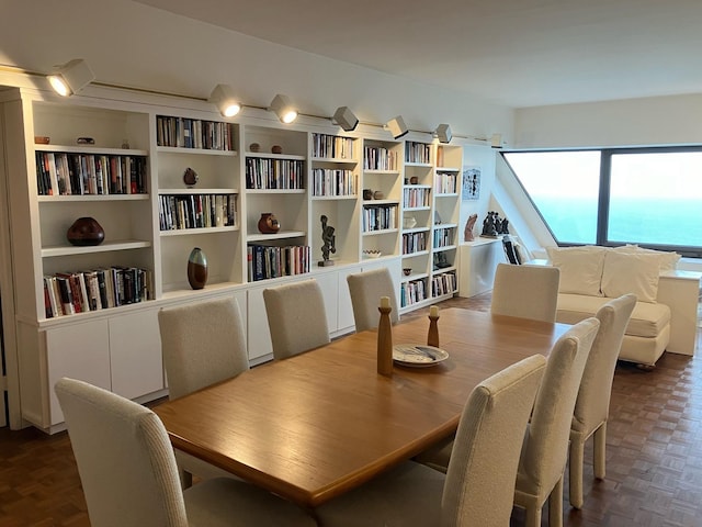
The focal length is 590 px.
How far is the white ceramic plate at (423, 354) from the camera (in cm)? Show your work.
Edges: (392, 356), (448, 356)
Real span ~ 25.5 cm
Span in the image = 448 - 392 = 56 px
Distance from the camera = focal length * real span / span in the image = 590 * 25.5 / 56 = 268.7 cm
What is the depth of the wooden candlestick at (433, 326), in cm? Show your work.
Edges: (433, 305), (433, 346)
Real span ~ 19.8 cm
Span in the image = 346 - 305 = 41 px
Distance from the camera = focal length * real span / span in the image = 590 * 19.8 / 41 = 284.9 cm
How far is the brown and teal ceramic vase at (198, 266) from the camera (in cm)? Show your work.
Edges: (197, 247), (197, 289)
Real span ~ 30.2 cm
Span in the image = 289 - 247 = 42 px
Distance from the camera = focal length * real span / span in the image = 590 * 30.2 / 42 = 424.2 cm
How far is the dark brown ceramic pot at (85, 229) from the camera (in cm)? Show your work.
Edges: (66, 233), (104, 233)
Real span ~ 23.3 cm
Span in the image = 104 - 66 = 38 px
Distance from the camera = focal length * real span / span in the image = 590 * 23.3 / 38 = 361.8 cm
